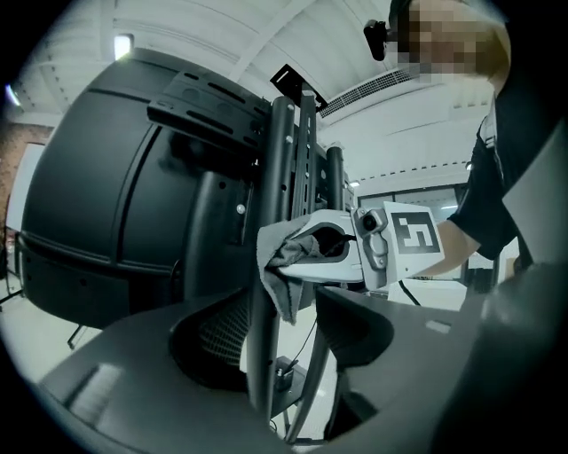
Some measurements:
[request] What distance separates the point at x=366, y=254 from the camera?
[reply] Approximately 138 millimetres.
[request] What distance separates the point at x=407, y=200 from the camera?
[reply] Approximately 2690 millimetres.
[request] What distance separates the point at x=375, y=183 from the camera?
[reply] Approximately 3065 millimetres.
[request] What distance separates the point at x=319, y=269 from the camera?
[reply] Approximately 137 millimetres.
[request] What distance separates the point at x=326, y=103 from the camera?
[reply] Approximately 462 millimetres.
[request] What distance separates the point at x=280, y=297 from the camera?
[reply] Approximately 136 millimetres.
